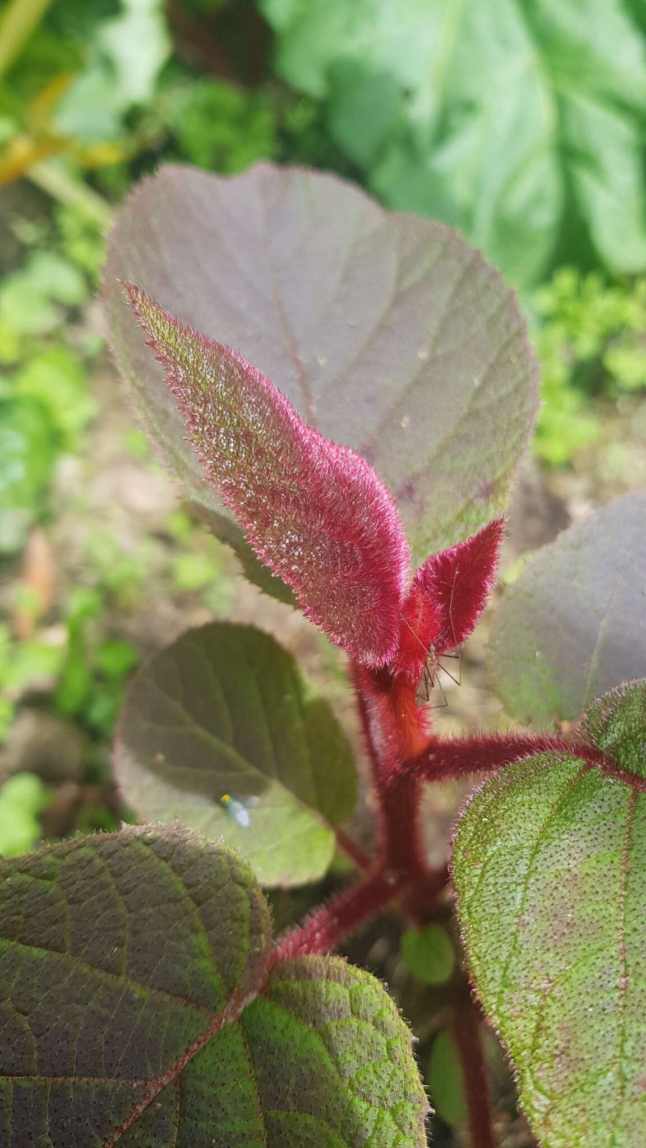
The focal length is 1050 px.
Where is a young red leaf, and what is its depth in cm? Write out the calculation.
Pixel: (290, 487)
Edge pixels: (131, 283), (397, 642)
Span in the image = √((397 − 131)² + (642 − 283)²) = 447 px
Actual span ≈ 6.3 cm
Depth = focal length × actual span ÷ span in the image = 1050 × 6.3 ÷ 447 = 14.8 cm
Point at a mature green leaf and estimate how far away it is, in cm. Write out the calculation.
Pixel: (335, 333)
Edge pixels: (124, 206), (521, 447)
Span in the image = √((521 − 124)² + (447 − 206)²) = 464 px
Actual span ≈ 8.9 cm
Depth = focal length × actual span ÷ span in the image = 1050 × 8.9 ÷ 464 = 20.1 cm
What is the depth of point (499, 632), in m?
0.194
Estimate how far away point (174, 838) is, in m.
0.155
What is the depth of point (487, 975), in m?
0.139
